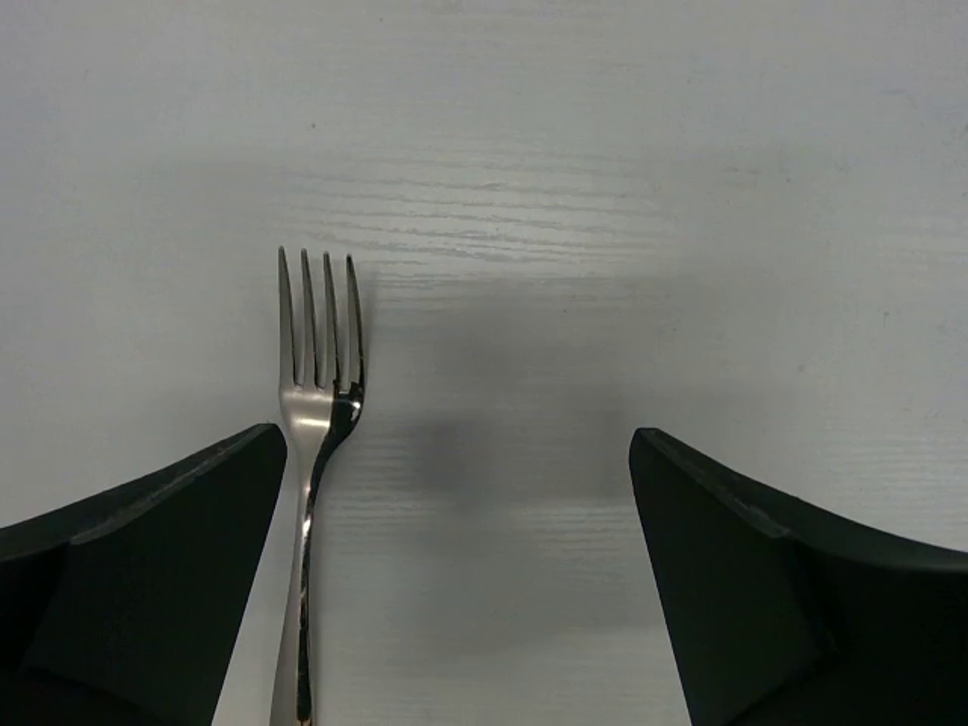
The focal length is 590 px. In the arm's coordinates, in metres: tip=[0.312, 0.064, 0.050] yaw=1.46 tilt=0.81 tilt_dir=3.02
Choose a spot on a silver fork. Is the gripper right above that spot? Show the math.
Silver fork: pixel (310, 454)
Going straight down, the gripper lands at: (458, 418)
Offset right in the picture: about -0.047 m
Offset up in the picture: about -0.012 m
Picture right, in the arm's axes = (cos(yaw), sin(yaw)) = (cos(1.46), sin(1.46)) = (0.111, 0.994)
Picture up, in the arm's axes = (-sin(yaw), cos(yaw)) = (-0.994, 0.111)
Move = offset right * picture right + offset up * picture up = -0.047 * (0.111, 0.994) + (-0.012) * (-0.994, 0.111) = (0.007, -0.048) m
Goal = tip + move = (0.312, 0.064) + (0.007, -0.048) = (0.319, 0.016) m
Length of the move = sqrt(0.007^2 + (-0.048)^2) = 0.049 m
Lined up (within 0.02 m)? 0.049 >= 0.02, so no
